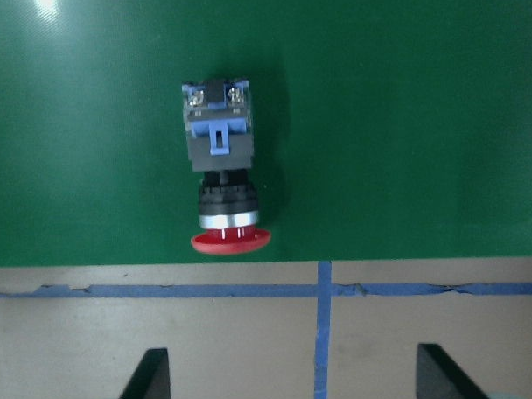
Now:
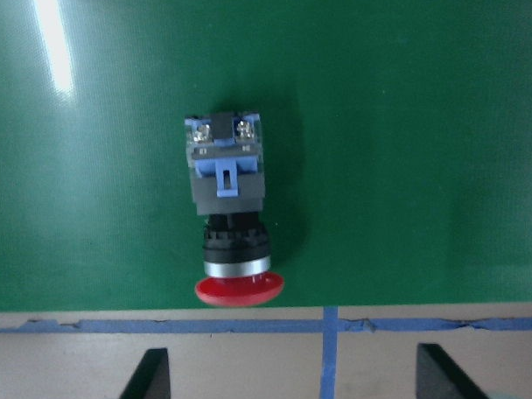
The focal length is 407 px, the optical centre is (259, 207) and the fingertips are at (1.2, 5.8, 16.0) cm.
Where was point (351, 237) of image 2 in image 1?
[339, 196]
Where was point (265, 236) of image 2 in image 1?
[253, 192]
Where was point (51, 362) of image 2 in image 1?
[62, 326]
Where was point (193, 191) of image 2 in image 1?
[189, 149]
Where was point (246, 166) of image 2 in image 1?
[236, 127]
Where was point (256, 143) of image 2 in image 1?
[245, 107]
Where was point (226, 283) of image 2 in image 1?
[218, 234]
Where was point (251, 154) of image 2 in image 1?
[241, 116]
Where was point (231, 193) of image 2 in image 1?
[223, 151]
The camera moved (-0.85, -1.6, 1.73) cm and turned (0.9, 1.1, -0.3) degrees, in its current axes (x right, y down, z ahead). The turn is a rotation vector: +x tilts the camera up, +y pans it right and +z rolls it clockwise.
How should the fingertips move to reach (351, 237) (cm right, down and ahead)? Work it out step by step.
Same point in image 1: (339, 196)
Lens distortion: small
Without the rotation = (339, 196) rotated by (-0.9, -1.1, 0.3) degrees = (331, 203)
Parallax in y = 203 - 237 = -34 px
Pixels from centre = 203 - 207 = -4 px
Depth = (focal length · move down - pixels from centre · move ahead) / parallax = (407 · (-1.6) - (-4) · 1.73) / (-34) = (-651.2 - (-6.92)) / (-34) = -644.28 / (-34) = 18.9 cm
Right of the camera = (x - centre x) · depth / focal length = (351 - 259) · 18.9 / 407 = 4.3 cm
Down from the camera = (y - centre y) · depth / focal length = (237 - 207) · 18.9 / 407 = 1.4 cm
From the fingertips = (right, down, depth) - fingertips = (4.3, 1.4, 18.9) - (1.2, 5.8, 16.0) = (3.1, -4.4, 2.9) cm
Between the fingers? no
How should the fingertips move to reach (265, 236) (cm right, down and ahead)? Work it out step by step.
Same point in image 1: (253, 192)
Lens distortion: small
Without the rotation = (253, 192) rotated by (-0.9, -1.1, 0.3) degrees = (245, 198)
Parallax in y = 198 - 236 = -38 px
Pixels from centre = 198 - 207 = -9 px
Depth = (focal length · move down - pixels from centre · move ahead) / parallax = (407 · (-1.6) - (-9) · 1.73) / (-38) = (-651.2 - (-15.57)) / (-38) = -635.63 / (-38) = 16.7 cm
Right of the camera = (x - centre x) · depth / focal length = (265 - 259) · 16.7 / 407 = 0.2 cm
Down from the camera = (y - centre y) · depth / focal length = (236 - 207) · 16.7 / 407 = 1.2 cm
From the fingertips = (right, down, depth) - fingertips = (0.2, 1.2, 16.7) - (1.2, 5.8, 16.0) = (-1.0, -4.6, 0.7) cm
Between the fingers? no
